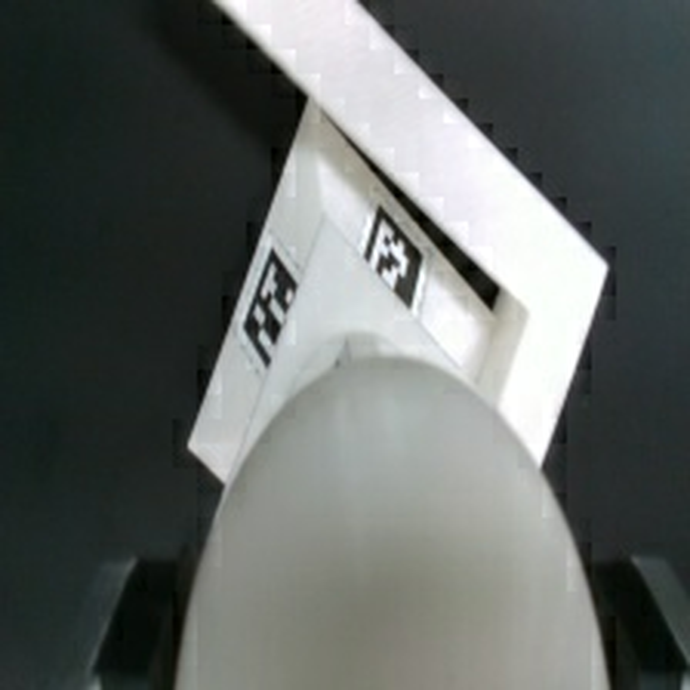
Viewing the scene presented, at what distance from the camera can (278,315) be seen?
170 millimetres

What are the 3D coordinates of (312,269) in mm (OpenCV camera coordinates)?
(-10, -10, 125)

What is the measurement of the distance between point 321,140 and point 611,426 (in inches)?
5.30

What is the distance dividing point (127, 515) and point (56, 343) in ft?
0.15

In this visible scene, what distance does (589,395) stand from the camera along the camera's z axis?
0.20 meters

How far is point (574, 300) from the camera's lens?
164mm

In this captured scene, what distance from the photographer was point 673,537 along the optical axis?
0.21 m

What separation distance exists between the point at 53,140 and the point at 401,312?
137mm

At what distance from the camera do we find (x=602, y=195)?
7.45 inches

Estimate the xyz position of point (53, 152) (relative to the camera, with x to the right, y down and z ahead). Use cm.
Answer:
(-10.8, -3.9, 17.9)

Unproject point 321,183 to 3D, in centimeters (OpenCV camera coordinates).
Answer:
(-1.0, -3.1, 16.9)

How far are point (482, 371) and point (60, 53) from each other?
0.17 m

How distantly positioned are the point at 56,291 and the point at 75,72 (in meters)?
0.05

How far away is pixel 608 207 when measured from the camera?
190 millimetres

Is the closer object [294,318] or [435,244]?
[294,318]

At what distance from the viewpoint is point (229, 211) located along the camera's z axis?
184 mm

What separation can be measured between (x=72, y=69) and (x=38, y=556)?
0.356 feet

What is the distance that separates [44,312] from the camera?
0.18 metres

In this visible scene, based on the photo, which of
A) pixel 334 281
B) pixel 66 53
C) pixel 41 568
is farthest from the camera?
pixel 41 568

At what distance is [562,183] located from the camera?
18.8cm

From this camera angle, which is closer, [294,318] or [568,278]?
[294,318]

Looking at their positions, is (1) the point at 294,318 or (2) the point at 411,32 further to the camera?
(2) the point at 411,32

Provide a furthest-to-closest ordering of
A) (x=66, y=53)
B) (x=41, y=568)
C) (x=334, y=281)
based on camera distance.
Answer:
(x=41, y=568)
(x=66, y=53)
(x=334, y=281)
